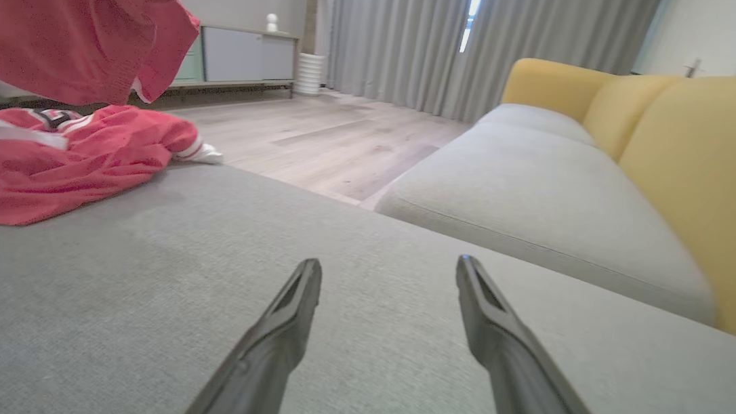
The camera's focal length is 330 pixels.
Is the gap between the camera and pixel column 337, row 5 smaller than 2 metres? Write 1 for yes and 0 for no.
0

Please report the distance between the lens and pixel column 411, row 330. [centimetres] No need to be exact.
22 centimetres

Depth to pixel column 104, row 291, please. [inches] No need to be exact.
9 inches

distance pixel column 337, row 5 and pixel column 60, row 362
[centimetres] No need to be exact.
421 centimetres

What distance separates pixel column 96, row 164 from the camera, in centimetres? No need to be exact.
36 centimetres

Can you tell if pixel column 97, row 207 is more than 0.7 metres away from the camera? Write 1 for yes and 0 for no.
0

